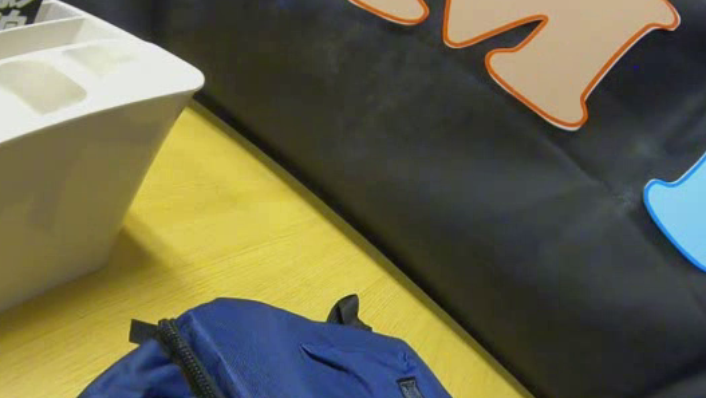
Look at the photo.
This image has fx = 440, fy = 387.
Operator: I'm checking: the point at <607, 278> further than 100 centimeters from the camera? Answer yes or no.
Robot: No
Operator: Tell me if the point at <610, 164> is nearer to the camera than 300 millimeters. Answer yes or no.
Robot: No
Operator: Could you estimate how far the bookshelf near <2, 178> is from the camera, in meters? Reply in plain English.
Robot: In camera coordinates, the bookshelf near <2, 178> has a depth of 0.181 meters.
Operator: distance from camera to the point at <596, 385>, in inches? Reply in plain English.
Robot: Relative to the camera, the point at <596, 385> sits at a depth of 23.1 inches.
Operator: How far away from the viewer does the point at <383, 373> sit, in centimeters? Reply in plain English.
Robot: The distance from the camera to the point at <383, 373> is 40.3 centimeters.
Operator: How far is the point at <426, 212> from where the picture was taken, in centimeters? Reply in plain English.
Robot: Along the camera's viewing axis, the point at <426, 212> is 67.7 centimeters out.
